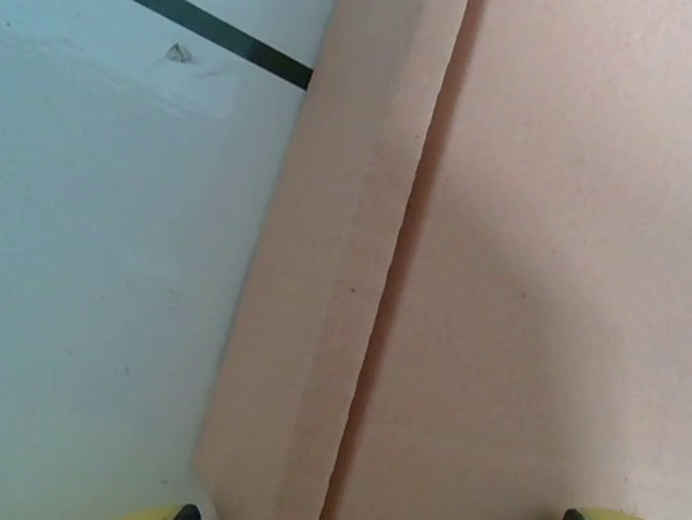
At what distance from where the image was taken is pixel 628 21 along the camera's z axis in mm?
95

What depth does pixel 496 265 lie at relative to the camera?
84mm

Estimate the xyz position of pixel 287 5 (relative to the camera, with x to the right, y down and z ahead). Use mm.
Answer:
(-10, -43, 112)

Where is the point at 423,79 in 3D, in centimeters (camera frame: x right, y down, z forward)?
(1.0, -2.2, 8.0)

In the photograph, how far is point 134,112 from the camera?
102 millimetres

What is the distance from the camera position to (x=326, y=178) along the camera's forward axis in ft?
0.291

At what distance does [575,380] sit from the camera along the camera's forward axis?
0.301 feet

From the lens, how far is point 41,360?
97mm

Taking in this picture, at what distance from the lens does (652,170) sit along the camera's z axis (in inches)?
3.89

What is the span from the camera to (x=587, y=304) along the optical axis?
0.093m

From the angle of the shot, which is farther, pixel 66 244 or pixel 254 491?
pixel 66 244

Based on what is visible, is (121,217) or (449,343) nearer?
(449,343)

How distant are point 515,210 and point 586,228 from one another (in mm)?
14

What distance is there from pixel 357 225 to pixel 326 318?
0.012 m

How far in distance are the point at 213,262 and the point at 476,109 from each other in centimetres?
5.1

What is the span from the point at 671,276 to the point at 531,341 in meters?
0.032

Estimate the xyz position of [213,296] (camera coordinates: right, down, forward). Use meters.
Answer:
(-0.022, 0.006, 0.108)

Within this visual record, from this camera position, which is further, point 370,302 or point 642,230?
point 642,230

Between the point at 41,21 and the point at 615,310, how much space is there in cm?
9.5

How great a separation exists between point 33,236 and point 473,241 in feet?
0.211

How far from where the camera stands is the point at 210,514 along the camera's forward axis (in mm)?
106
